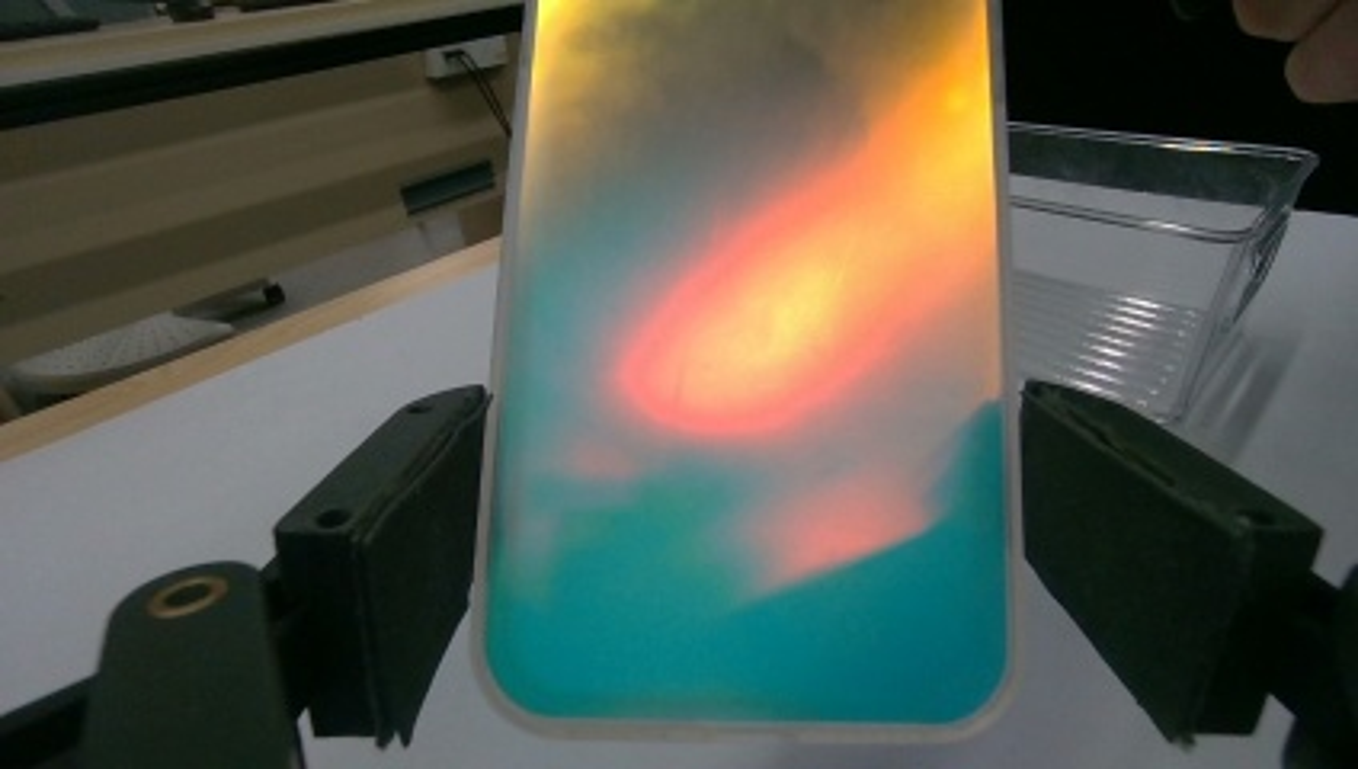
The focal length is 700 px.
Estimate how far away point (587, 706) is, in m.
0.083
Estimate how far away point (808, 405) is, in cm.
8.9
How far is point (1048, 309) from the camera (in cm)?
31.8
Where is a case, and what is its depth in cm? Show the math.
Pixel: (744, 366)
Edge pixels: (494, 370), (1000, 370)
Size in pixels = 1000 − 494 = 506 px
Actual size ≈ 6.6 cm
Depth = focal length × actual size ÷ size in pixels = 700 × 6.6 ÷ 506 = 9.1 cm
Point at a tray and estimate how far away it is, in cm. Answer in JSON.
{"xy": [1141, 261], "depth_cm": 24.7}
